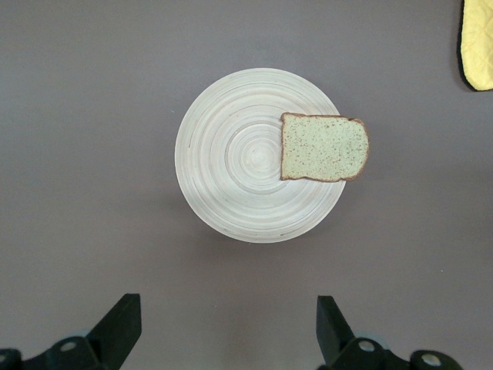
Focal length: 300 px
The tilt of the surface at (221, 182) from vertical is 77°.
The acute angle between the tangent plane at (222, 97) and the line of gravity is 73°.
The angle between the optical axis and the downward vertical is 11°.
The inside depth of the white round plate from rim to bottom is 0.03 meters.
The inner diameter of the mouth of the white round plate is 0.28 meters.
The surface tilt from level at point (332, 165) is 19°.
